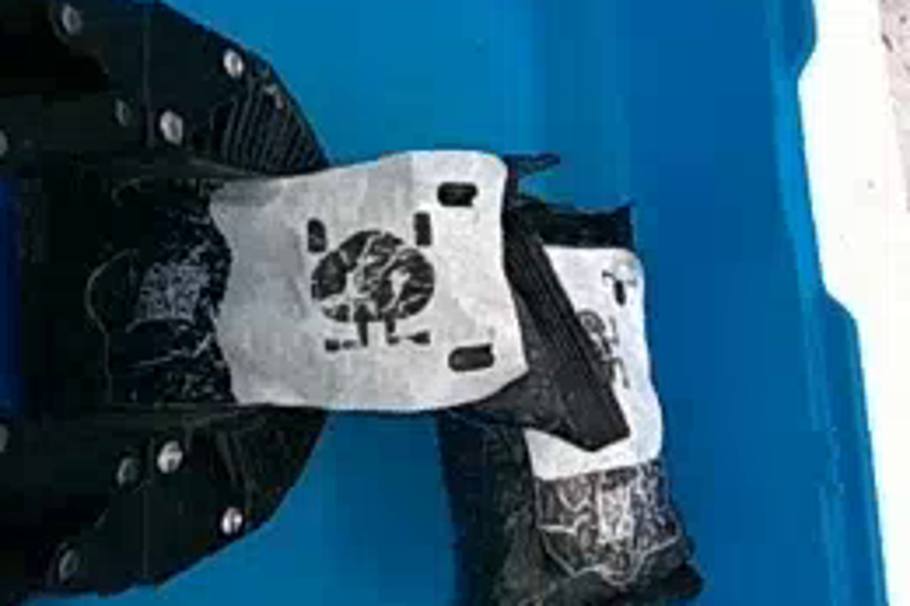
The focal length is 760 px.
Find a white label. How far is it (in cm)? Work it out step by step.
Position in the image: (414, 320)
Opposite edges: (353, 170), (378, 407)
Apparent size = √((378 − 353)² + (407 − 170)²) = 238 px
Physical size ≈ 4.8 cm
Depth = focal length × physical size ÷ apparent size = 760 × 4.8 ÷ 238 = 15.3 cm
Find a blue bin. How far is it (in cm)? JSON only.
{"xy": [561, 12], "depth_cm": 28.0}
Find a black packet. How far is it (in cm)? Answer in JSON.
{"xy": [561, 586], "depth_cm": 20.7}
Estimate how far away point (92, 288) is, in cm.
16.1
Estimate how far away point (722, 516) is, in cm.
24.6
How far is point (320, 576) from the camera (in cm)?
20.3
